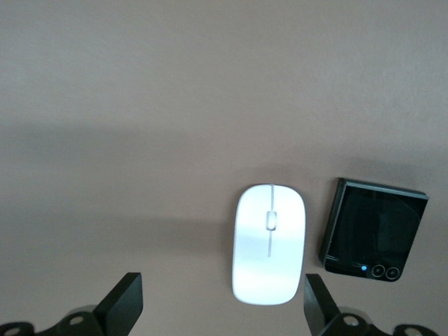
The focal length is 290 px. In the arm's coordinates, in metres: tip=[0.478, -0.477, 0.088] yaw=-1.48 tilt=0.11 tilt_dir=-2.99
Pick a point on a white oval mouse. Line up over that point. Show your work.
White oval mouse: at (268, 243)
Going straight down, the gripper lands at: (229, 231)
Error right in the picture ≈ 0.033 m
Error up in the picture ≈ -0.002 m
Picture right, in the arm's axes = (cos(yaw), sin(yaw)) = (cos(-1.48), sin(-1.48)) = (0.091, -0.996)
Picture up, in the arm's axes = (-sin(yaw), cos(yaw)) = (0.996, 0.091)
Move = error right × picture right + error up × picture up = 0.033 × (0.091, -0.996) + (-0.002) × (0.996, 0.091) = (0.001, -0.033) m
Target = tip + move = (0.478, -0.477) + (0.001, -0.033) = (0.479, -0.510) m
Length of the move = √(0.001² + (-0.033)²) = 0.033 m
Lined up already (within 0.02 m)? 0.033 ≥ 0.02, so no
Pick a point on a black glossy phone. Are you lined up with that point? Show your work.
Black glossy phone: at (373, 235)
Going straight down, the gripper lands at: (229, 231)
Error right in the picture ≈ 0.123 m
Error up in the picture ≈ -0.002 m
Picture right, in the arm's axes = (cos(yaw), sin(yaw)) = (cos(-1.48), sin(-1.48)) = (0.091, -0.996)
Picture up, in the arm's axes = (-sin(yaw), cos(yaw)) = (0.996, 0.091)
Move = error right × picture right + error up × picture up = 0.123 × (0.091, -0.996) + (-0.002) × (0.996, 0.091) = (0.009, -0.123) m
Target = tip + move = (0.478, -0.477) + (0.009, -0.123) = (0.487, -0.600) m
Length of the move = √(0.009² + (-0.123)²) = 0.123 m
Lined up (within 0.02 m)? 0.123 ≥ 0.02, so no
